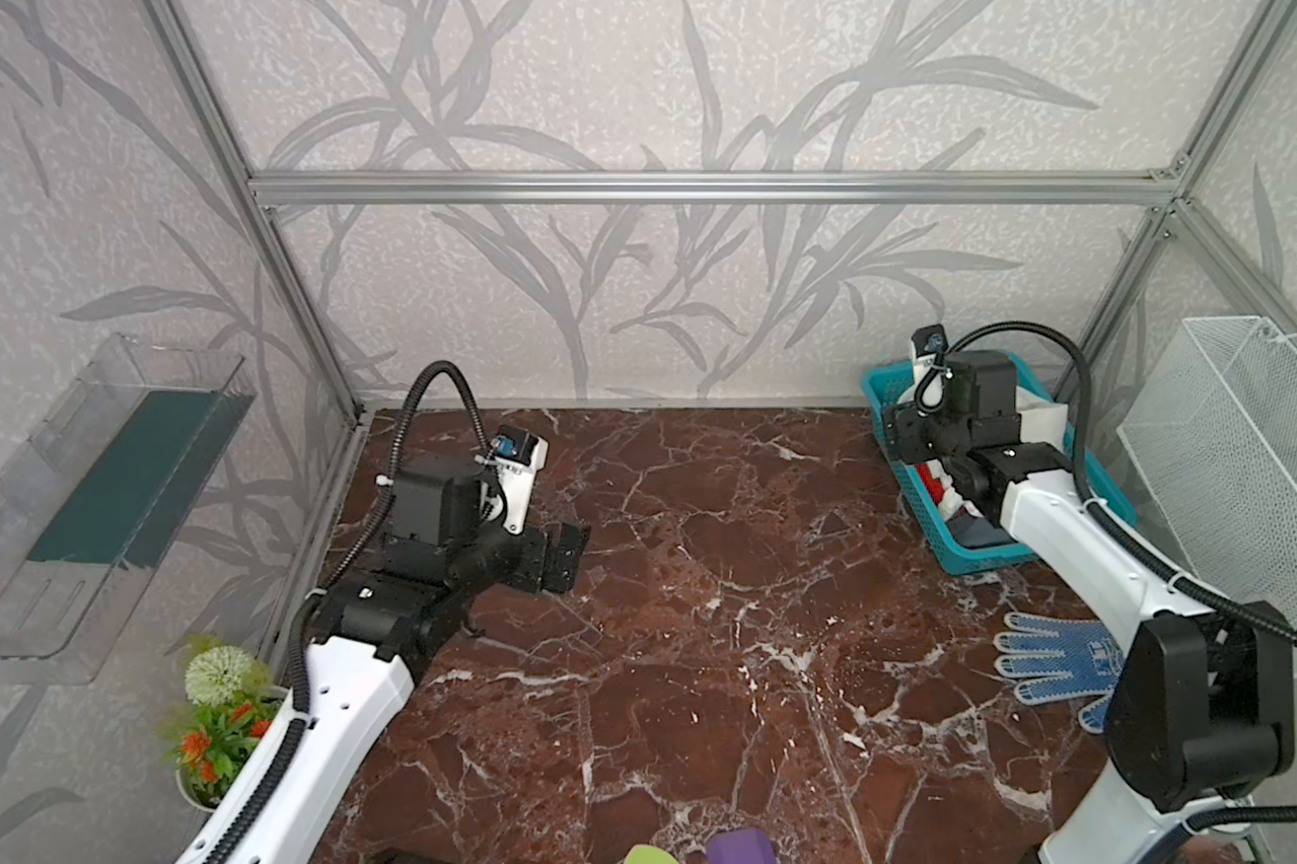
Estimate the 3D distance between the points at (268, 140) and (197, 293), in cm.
21.2
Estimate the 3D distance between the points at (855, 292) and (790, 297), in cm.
9.8
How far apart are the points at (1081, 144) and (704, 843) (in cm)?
96.9
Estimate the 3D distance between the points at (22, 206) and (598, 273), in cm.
64.2
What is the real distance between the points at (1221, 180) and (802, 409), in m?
0.621
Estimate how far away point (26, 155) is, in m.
0.663
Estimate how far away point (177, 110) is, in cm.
86.1
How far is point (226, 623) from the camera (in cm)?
94.6
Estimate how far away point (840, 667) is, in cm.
95.0
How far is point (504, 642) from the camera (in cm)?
96.7
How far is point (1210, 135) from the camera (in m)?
0.911
